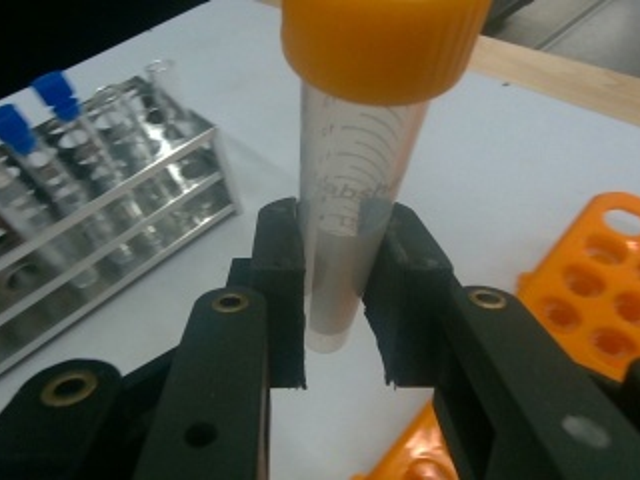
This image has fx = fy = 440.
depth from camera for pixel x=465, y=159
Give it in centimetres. About 32.3 cm.
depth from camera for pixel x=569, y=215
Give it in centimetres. About 28.0 cm.
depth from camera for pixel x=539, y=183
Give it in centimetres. About 30.0 cm.
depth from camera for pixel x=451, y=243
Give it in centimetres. About 27.4 cm.
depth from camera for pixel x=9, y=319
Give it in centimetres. About 22.2 cm.
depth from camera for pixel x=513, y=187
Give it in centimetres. About 30.0 cm.
